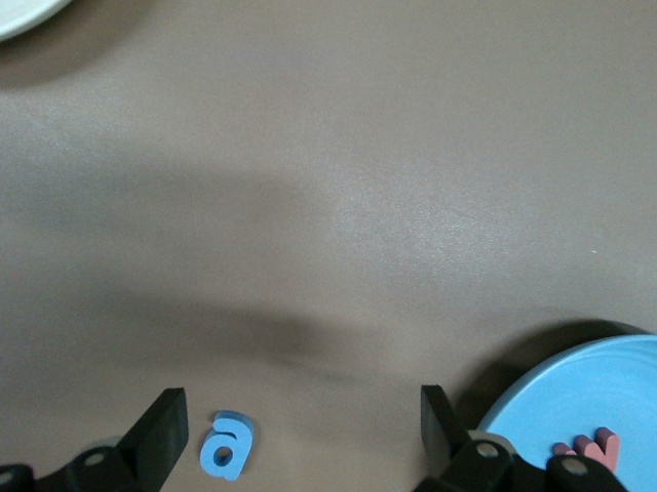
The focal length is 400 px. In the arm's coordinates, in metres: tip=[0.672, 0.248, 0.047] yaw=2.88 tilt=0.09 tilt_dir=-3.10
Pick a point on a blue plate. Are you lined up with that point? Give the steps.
Blue plate: pixel (598, 384)
Where the gripper would land: (301, 350)
Gap right in the image ≈ 0.170 m
Gap up in the image ≈ -0.027 m
Image right, in the arm's axes = (cos(yaw), sin(yaw)) = (cos(2.88), sin(2.88)) = (-0.966, 0.259)
Image up, in the arm's axes = (-sin(yaw), cos(yaw)) = (-0.259, -0.966)
Move = gap right × image right + gap up × image up = 0.170 × (-0.966, 0.259) + (-0.027) × (-0.259, -0.966) = (-0.157, 0.070) m
New position = tip + move = (0.672, 0.248) + (-0.157, 0.070) = (0.515, 0.318) m
Length of the move = √((-0.157)² + 0.070²) = 0.172 m
Lined up (within 0.02 m)? 0.172 ≥ 0.02, so no
